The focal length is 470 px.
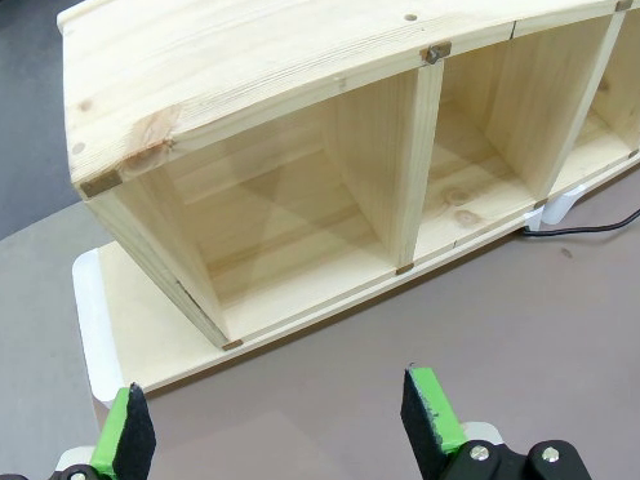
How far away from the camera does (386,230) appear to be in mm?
452

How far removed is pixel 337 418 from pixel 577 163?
0.414 meters

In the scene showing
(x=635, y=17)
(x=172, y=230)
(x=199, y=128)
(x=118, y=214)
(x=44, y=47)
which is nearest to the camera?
(x=199, y=128)

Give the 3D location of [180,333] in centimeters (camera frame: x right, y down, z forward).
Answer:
(-14.8, 9.9, 47.4)

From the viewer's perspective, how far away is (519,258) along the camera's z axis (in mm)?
533

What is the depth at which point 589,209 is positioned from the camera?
0.558 meters

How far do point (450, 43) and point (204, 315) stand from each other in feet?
0.892

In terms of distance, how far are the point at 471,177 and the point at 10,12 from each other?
343.4 centimetres

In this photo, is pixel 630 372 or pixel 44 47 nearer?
pixel 630 372

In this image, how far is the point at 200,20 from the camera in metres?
0.260

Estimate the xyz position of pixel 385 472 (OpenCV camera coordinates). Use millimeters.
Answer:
(68, 234, 429)

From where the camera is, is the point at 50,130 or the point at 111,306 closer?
the point at 111,306

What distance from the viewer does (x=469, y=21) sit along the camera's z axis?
0.245 m

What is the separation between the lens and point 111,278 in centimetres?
51.2

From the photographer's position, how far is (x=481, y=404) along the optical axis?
1.491 ft

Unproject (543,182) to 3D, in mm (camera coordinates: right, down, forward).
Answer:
(244, -63, 469)

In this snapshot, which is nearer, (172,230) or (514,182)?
(172,230)

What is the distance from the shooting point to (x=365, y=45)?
23.6 centimetres

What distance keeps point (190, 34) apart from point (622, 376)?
545 millimetres

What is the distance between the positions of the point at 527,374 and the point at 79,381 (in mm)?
1260

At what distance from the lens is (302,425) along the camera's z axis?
46.1cm

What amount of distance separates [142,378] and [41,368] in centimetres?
111.2

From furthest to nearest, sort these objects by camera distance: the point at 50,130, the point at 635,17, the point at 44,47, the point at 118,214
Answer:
the point at 44,47
the point at 50,130
the point at 635,17
the point at 118,214
